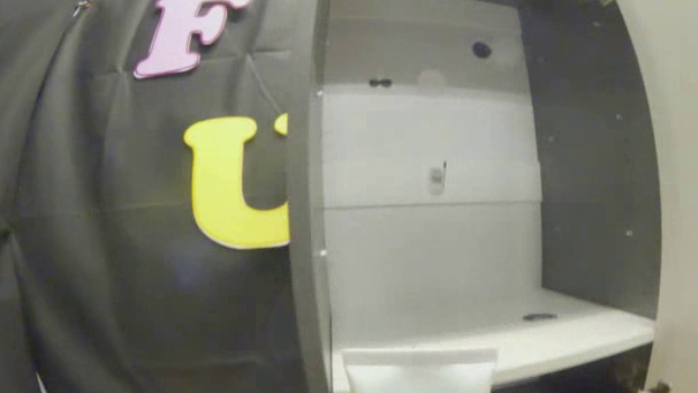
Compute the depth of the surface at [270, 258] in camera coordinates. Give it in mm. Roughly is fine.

764 millimeters.

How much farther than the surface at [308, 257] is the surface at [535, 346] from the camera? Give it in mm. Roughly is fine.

44 millimeters.

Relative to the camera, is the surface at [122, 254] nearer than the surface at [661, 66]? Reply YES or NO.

NO.

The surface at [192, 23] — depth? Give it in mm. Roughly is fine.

888 millimeters.

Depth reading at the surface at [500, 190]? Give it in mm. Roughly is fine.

583 millimeters.

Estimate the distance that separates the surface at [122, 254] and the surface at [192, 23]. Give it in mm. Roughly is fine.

716 millimeters.

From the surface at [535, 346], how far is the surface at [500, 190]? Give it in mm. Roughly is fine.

344 millimeters.

